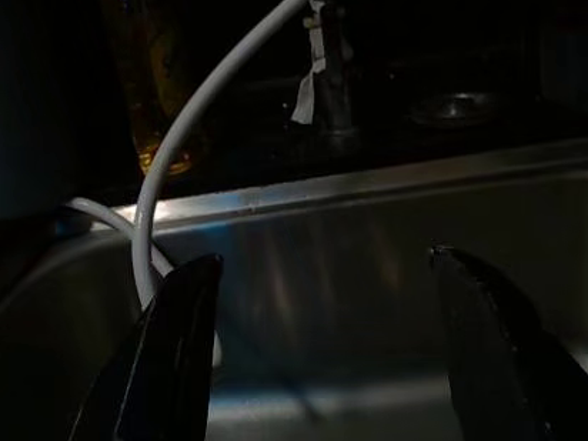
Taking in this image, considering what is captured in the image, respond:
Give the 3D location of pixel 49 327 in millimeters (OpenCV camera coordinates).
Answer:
(-186, 81, 439)

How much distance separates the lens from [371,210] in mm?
469

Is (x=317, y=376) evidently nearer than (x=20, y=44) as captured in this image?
No

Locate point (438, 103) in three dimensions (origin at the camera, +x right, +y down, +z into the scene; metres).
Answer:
(0.134, -0.109, 0.526)

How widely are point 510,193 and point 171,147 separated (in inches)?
10.53

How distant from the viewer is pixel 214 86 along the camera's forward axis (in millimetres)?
369

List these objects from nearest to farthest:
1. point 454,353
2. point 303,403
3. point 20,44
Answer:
1. point 454,353
2. point 20,44
3. point 303,403

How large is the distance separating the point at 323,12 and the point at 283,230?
0.591 ft

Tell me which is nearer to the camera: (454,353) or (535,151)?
(454,353)

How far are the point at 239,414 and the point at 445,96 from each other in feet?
1.14

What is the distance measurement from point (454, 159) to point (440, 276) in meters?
0.39

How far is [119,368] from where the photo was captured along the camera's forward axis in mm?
77

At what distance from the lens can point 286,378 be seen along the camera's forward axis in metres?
0.53

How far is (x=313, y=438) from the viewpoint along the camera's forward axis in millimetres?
504

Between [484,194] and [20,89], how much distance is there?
0.38 m

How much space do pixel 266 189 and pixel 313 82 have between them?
0.324 ft

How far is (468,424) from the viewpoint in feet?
0.30

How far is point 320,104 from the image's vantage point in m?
0.49

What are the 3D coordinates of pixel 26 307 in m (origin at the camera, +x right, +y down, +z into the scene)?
(-0.198, 0.064, 0.424)

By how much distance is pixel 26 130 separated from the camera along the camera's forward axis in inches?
17.72

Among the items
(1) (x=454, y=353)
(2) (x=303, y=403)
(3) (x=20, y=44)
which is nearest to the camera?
(1) (x=454, y=353)

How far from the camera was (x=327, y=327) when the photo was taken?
1.668ft
